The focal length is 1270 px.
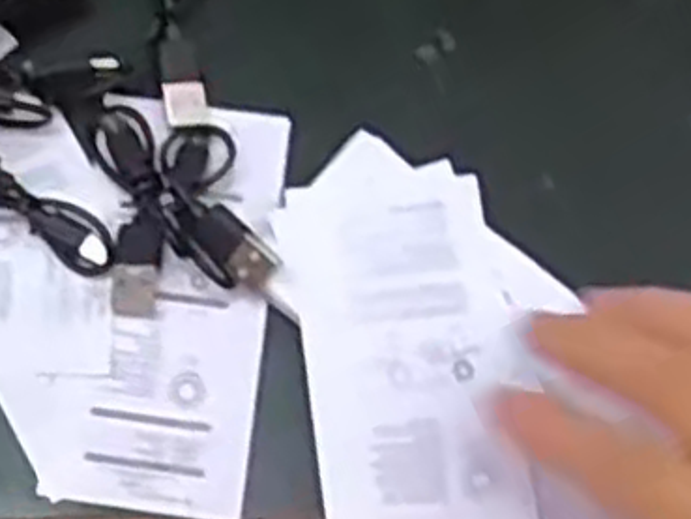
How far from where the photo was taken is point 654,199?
391 millimetres

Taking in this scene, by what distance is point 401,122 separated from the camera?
1.224ft

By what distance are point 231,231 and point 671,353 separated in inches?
4.65

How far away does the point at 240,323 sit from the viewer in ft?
1.17

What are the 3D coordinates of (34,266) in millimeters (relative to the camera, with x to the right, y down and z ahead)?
(-88, 2, 351)

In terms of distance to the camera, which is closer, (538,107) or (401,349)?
(401,349)

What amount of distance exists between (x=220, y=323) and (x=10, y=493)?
0.07 meters

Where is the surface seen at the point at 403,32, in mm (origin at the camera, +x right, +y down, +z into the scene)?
(17, -68, 390)

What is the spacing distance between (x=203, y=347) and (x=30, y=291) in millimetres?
51

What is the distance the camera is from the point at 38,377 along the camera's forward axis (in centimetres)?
34.1

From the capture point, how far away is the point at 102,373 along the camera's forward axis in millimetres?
343

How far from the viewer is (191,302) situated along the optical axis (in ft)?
1.17

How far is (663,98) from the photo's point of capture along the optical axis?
0.40 m

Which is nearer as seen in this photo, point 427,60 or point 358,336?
point 358,336

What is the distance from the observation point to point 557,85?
1.288ft

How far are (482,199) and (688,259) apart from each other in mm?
65

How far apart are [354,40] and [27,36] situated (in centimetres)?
9.9

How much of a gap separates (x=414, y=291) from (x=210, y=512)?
83 mm

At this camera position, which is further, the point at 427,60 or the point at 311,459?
the point at 427,60

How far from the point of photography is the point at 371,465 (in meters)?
0.34

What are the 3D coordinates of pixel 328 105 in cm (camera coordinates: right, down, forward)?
(-0.6, -4.5, 37.7)
